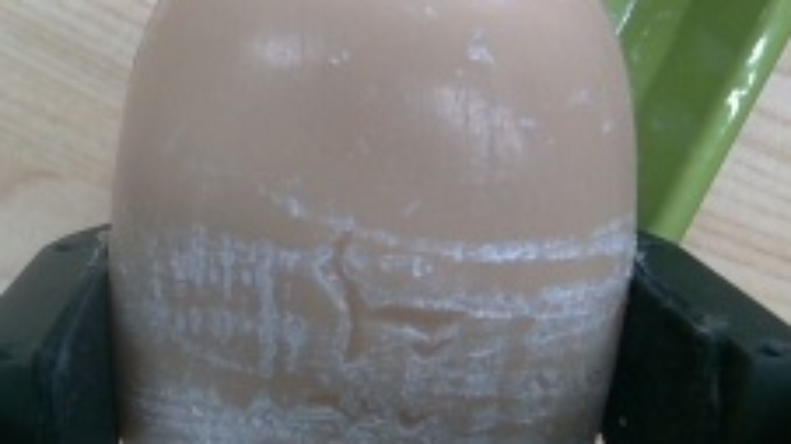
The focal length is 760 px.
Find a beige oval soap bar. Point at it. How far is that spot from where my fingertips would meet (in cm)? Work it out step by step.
Where the fingertips would meet: pixel (370, 299), depth ≈ 11.2 cm
Beige oval soap bar: pixel (376, 235), depth ≈ 6.9 cm
Forward = object depth - fingertip depth = 6.9 - 11.2 = -4.3 cm
Right of the fingertips ≈ -0.3 cm
Down from the fingertips ≈ -0.8 cm
Total distance = √(forward² + right² + down²) = √((-4.3)² + (-0.3)² + (-0.8)²) = 4.4 cm
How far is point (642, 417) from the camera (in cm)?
8.5
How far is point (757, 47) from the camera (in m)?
0.130
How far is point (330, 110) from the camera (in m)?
0.066
